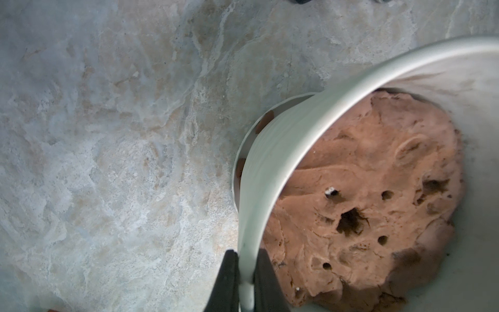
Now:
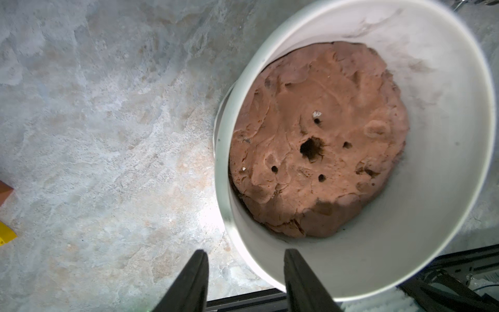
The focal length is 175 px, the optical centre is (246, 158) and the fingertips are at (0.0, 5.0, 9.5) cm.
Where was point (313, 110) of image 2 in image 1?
[323, 192]
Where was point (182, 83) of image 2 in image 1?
[190, 174]
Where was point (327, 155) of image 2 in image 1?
[371, 215]
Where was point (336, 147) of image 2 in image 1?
[375, 204]
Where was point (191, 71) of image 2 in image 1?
[195, 159]
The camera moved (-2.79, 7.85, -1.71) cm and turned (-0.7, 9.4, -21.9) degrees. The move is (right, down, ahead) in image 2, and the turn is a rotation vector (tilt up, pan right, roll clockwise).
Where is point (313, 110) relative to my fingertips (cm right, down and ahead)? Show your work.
In image 1: (323, 192)
Lens distortion: small
Corrected for the turn = (323, 192) rotated by (0.7, -9.4, 21.9) degrees = (275, 208)
Parallax in y = 208 − 110 = 98 px
Pixels from centre = 208 − 158 = 50 px
Depth = (focal length × move down − pixels from centre × move ahead) ÷ parallax = (175 × 7.85 − 50 × (-1.71)) ÷ 98 = (1373.75 − (-85.5)) ÷ 98 = 1459.25 ÷ 98 = 14.9 cm
Right of the camera ≈ 5.7 cm
Down from the camera ≈ -3.8 cm
Offset = (right, down, depth) − fingertips = (5.7, -3.8, 14.9) − (0.0, 5.0, 9.5) = (5.7, -8.8, 5.4) cm
Between the fingers? no
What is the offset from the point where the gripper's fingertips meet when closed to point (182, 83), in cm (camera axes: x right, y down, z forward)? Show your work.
In image 1: (190, 174)
Lens distortion: small, but non-square pixels can throw off triangulation
Estimated depth ≈ 24.6 cm
Right of the camera ≈ -9.1 cm
Down from the camera ≈ -9.8 cm
Offset = (right, down, depth) − fingertips = (-9.1, -9.8, 24.6) − (0.0, 5.0, 9.5) = (-9.1, -14.8, 15.1) cm
Between the fingers? no
